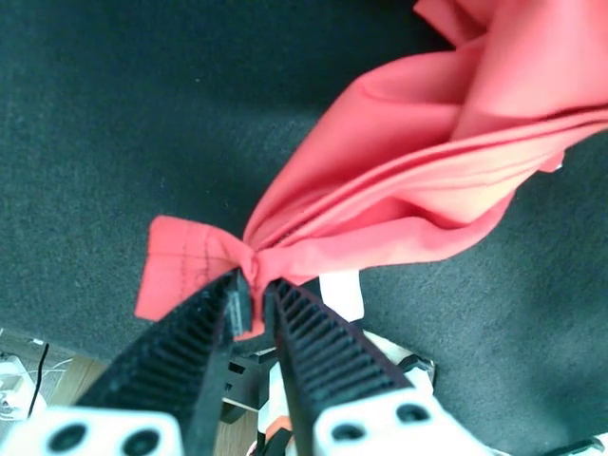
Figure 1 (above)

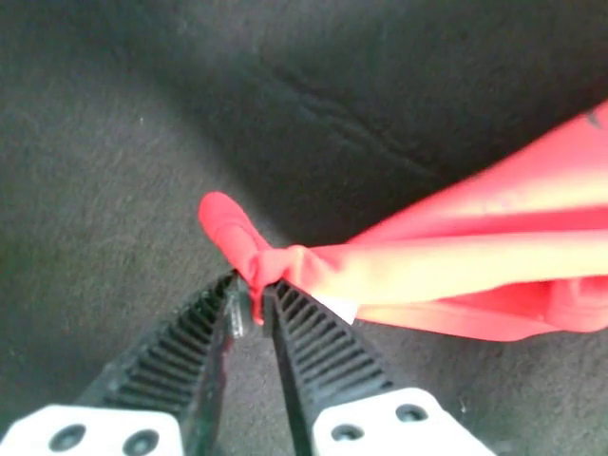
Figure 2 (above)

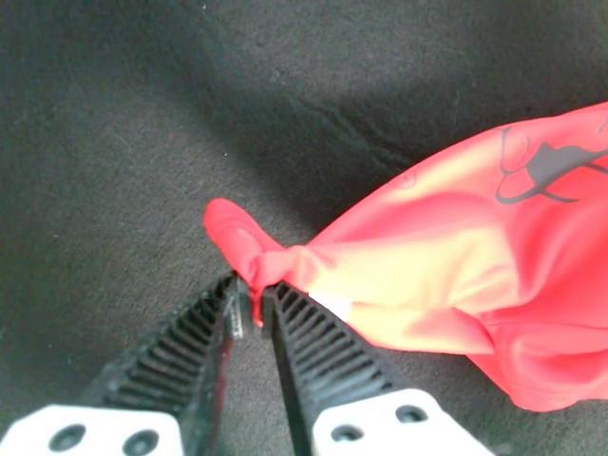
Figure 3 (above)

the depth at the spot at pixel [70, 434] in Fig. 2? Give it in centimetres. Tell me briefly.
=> It's about 6.8 centimeters away.
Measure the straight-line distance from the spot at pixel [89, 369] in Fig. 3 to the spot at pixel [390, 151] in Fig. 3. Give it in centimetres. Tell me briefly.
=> They're about 16.9 centimeters apart.
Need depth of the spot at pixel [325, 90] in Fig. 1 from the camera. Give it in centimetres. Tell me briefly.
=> Somewhere near 16.8 centimeters.
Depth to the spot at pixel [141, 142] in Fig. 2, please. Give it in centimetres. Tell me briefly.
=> That's 18.9 centimeters.
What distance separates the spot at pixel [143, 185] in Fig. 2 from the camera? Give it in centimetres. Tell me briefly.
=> Roughly 19.0 centimeters.
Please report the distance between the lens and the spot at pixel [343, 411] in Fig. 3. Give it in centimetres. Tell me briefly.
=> I'd say 7.4 centimeters.
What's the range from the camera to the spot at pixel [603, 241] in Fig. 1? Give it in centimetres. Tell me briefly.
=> The camera is 18.7 centimeters from the spot at pixel [603, 241] in Fig. 1.
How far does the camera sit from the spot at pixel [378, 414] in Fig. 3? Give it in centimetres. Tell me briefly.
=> It's about 7.4 centimeters away.
